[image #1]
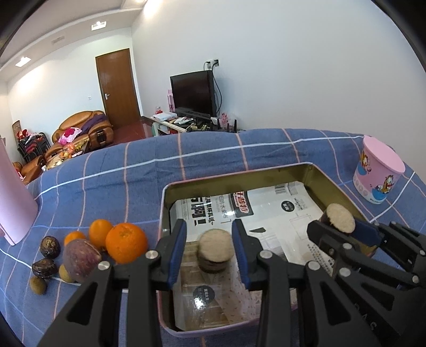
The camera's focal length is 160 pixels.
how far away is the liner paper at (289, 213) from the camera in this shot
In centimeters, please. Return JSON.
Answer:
{"value_cm": 18.6}
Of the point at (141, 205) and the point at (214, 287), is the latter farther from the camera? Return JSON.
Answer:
{"value": false}
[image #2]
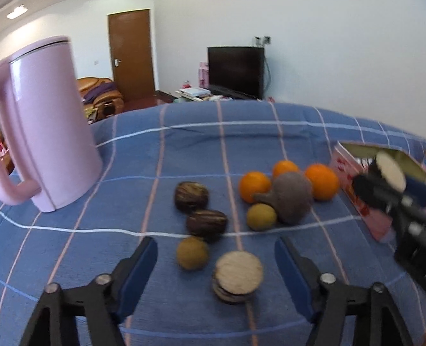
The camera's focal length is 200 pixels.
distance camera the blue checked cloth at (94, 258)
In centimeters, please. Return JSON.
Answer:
{"value_cm": 14.4}
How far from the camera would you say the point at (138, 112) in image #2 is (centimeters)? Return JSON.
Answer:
{"value_cm": 30.6}
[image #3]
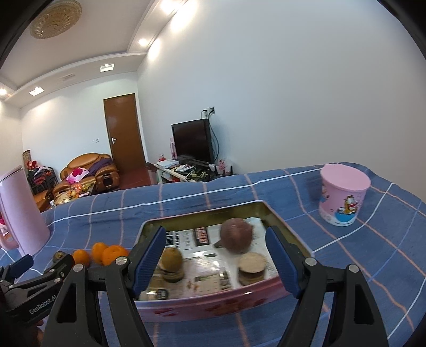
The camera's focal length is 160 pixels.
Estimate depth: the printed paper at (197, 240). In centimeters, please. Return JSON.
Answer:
{"value_cm": 25.2}
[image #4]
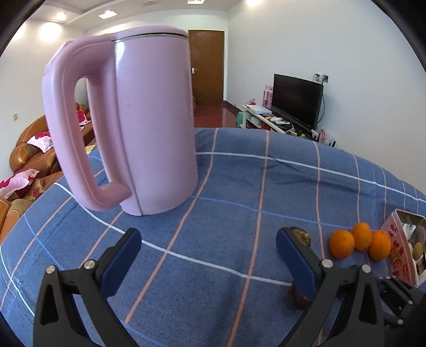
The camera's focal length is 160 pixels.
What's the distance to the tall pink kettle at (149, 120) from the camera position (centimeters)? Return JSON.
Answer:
{"value_cm": 13.7}
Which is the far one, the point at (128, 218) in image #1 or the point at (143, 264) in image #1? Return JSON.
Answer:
{"value": "point at (128, 218) in image #1"}
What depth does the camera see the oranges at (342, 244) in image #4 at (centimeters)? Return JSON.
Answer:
{"value_cm": 12.9}
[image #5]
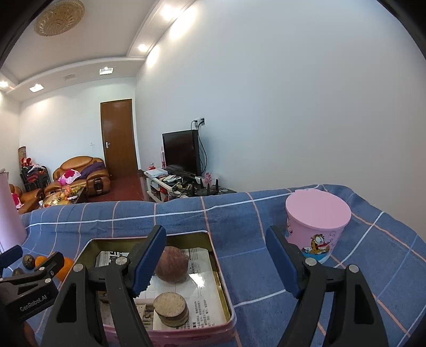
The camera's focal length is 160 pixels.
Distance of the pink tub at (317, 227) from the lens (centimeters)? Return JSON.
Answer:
{"value_cm": 16.0}
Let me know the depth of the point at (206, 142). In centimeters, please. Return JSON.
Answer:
{"value_cm": 156.5}
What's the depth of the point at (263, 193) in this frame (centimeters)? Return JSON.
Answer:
{"value_cm": 30.9}
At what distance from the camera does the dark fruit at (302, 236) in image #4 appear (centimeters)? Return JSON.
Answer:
{"value_cm": 14.6}
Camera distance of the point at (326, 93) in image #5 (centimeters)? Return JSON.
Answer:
{"value_cm": 63.2}
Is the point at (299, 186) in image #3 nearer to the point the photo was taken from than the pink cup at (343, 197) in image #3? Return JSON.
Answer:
{"value": false}
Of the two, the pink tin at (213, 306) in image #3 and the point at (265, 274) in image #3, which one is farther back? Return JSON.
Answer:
{"value": "point at (265, 274) in image #3"}
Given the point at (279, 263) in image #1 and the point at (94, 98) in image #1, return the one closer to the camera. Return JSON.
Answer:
{"value": "point at (279, 263) in image #1"}
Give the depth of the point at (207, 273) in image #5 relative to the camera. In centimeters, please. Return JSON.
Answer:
{"value_cm": 20.2}
